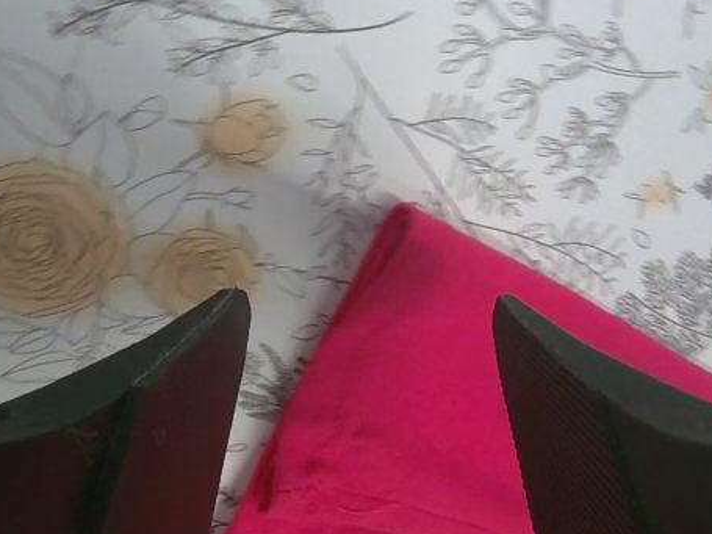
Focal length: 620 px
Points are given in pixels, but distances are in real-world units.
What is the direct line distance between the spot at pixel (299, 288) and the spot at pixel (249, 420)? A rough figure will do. 4cm
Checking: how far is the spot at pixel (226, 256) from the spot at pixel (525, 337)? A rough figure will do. 9cm
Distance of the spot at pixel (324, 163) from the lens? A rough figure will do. 17cm
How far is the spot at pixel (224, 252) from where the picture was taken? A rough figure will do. 17cm
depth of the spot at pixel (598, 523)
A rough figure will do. 8cm
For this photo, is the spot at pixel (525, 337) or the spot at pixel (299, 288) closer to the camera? the spot at pixel (525, 337)
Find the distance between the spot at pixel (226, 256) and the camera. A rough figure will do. 17cm
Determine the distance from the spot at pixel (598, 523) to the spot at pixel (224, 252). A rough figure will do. 11cm
